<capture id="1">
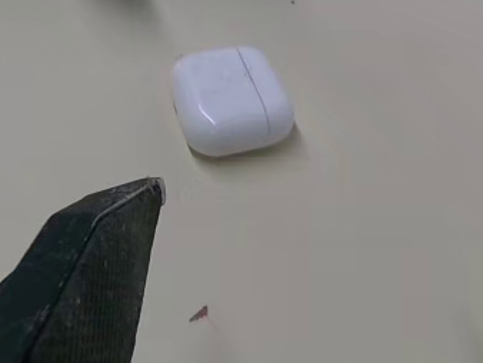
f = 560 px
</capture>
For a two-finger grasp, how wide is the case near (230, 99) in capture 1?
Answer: The case near (230, 99) in capture 1: about 4.5 cm.
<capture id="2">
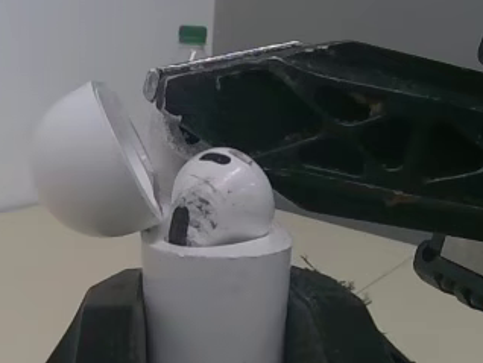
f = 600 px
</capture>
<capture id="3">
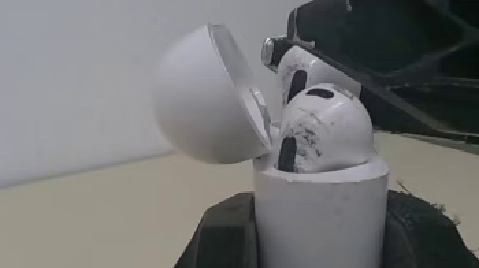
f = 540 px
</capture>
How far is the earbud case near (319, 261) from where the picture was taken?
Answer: Depth: 7.7 cm.
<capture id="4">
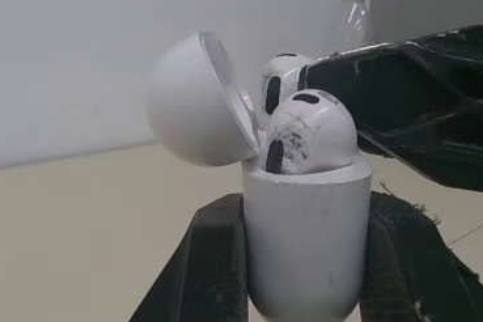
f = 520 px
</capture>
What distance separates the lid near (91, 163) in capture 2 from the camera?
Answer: The lid near (91, 163) in capture 2 sits about 7.6 cm away.
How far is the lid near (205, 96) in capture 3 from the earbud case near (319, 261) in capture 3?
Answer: My estimate is 2.9 cm.
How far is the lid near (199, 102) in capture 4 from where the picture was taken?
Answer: Somewhere near 7.7 cm.
